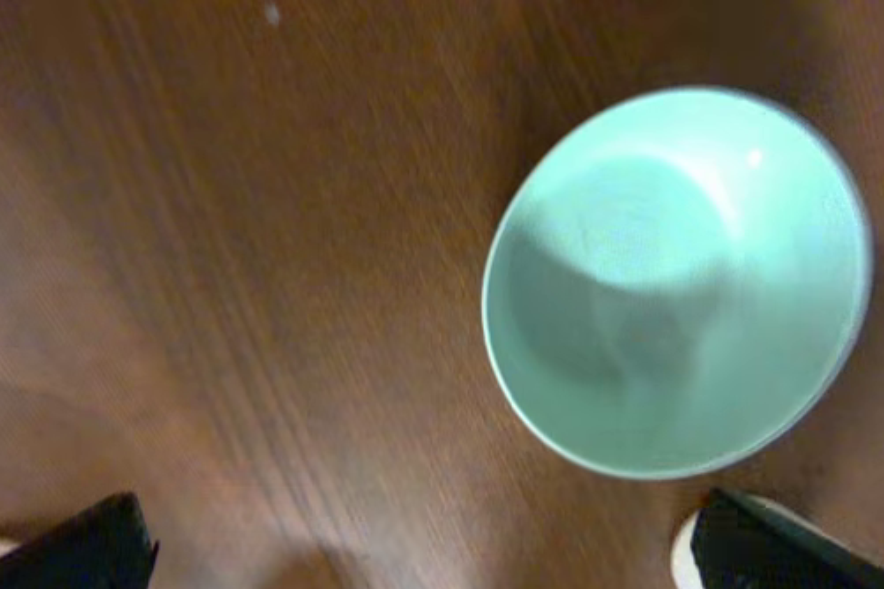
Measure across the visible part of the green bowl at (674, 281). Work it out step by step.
Real span: about 12.3 cm
Edges: (530, 429), (821, 139)
Apparent span = sqrt((821 - 530)^2 + (429 - 139)^2) = 411 px
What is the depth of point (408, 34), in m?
0.198
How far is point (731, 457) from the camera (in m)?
0.185
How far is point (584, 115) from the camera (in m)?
0.208
